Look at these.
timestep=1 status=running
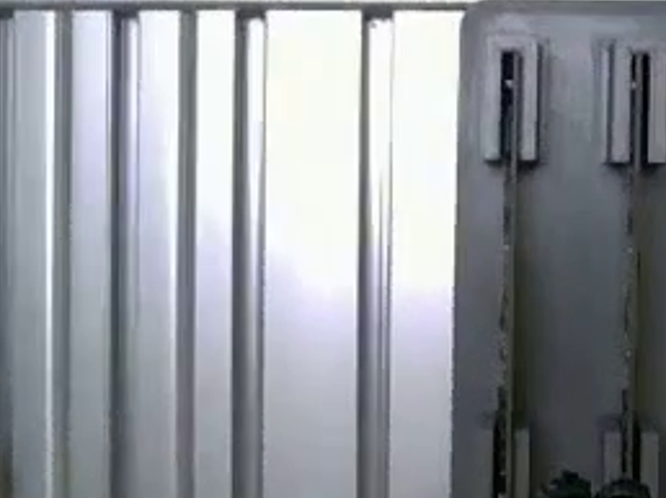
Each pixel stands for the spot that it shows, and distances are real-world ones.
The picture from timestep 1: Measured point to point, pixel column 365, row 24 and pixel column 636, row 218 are 0.102 m apart.
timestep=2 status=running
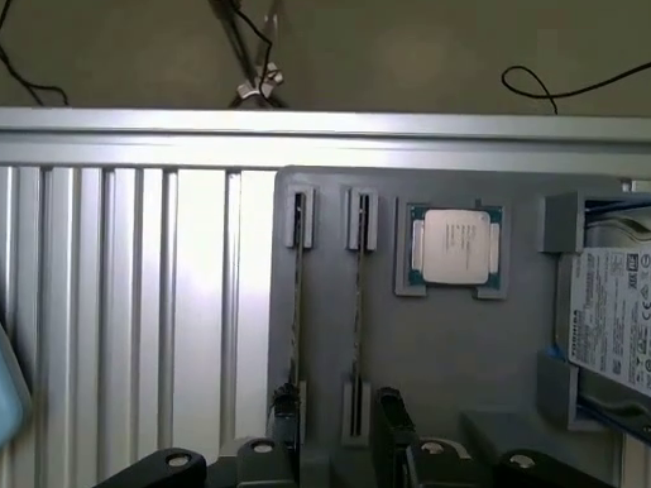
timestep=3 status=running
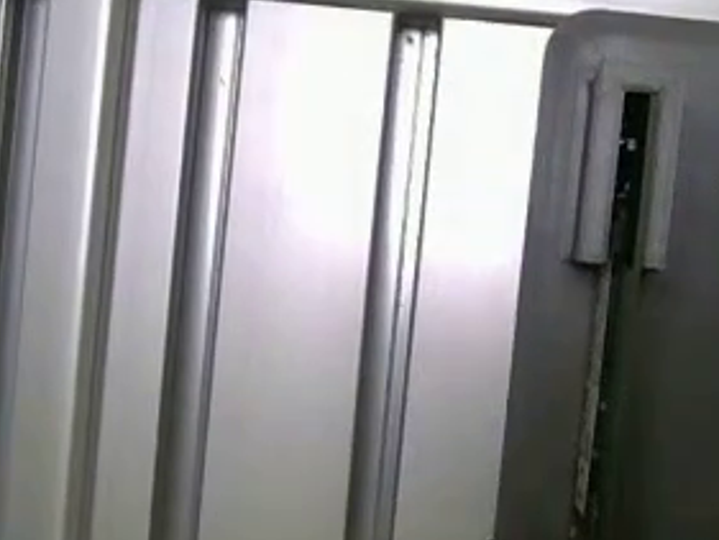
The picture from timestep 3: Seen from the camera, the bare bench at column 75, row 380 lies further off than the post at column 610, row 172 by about 0.045 m.
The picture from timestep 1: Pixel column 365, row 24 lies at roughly 0.314 m from the camera.
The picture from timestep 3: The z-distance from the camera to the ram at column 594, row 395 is 0.186 m.
